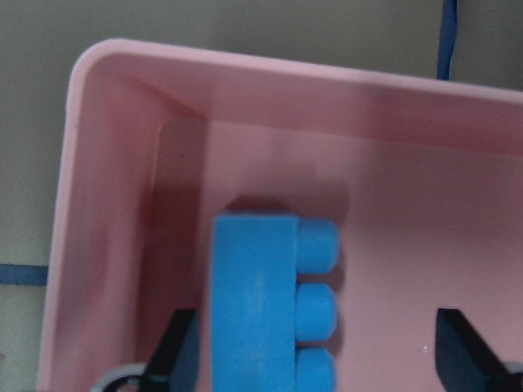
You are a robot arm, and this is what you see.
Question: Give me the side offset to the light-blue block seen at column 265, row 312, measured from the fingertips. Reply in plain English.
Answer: 0.022 m left or so.

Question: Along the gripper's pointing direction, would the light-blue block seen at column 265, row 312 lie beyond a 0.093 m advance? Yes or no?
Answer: no

